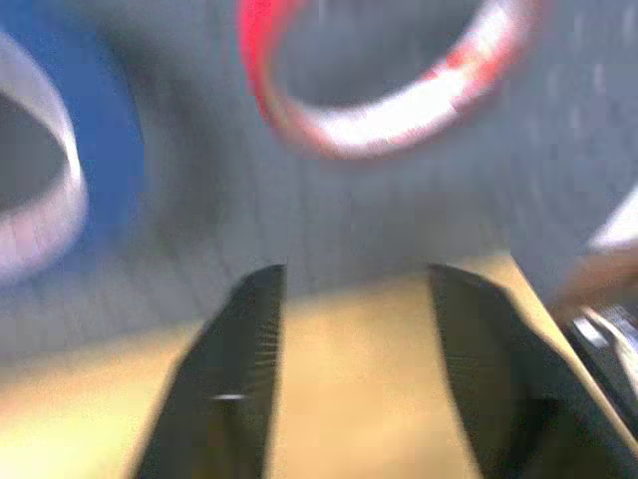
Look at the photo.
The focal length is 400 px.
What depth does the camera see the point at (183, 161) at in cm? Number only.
17.3
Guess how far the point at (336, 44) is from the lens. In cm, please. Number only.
15.2
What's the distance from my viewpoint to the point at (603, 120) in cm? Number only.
22.1
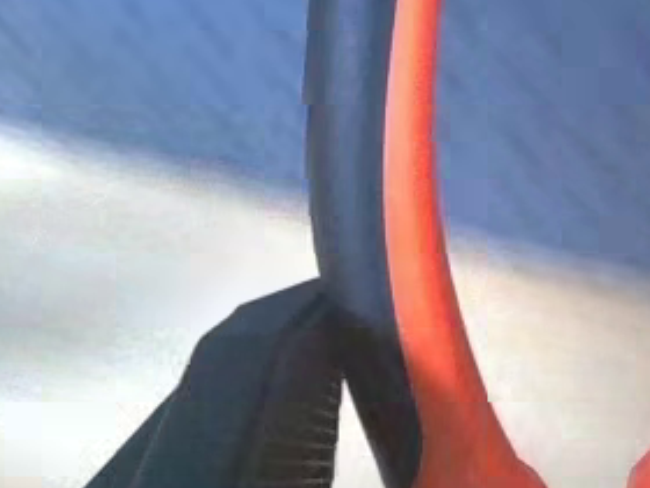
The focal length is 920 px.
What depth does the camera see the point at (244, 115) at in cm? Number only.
29.0
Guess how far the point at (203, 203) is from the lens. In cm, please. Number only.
31.1
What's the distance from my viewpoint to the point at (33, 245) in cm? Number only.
30.9
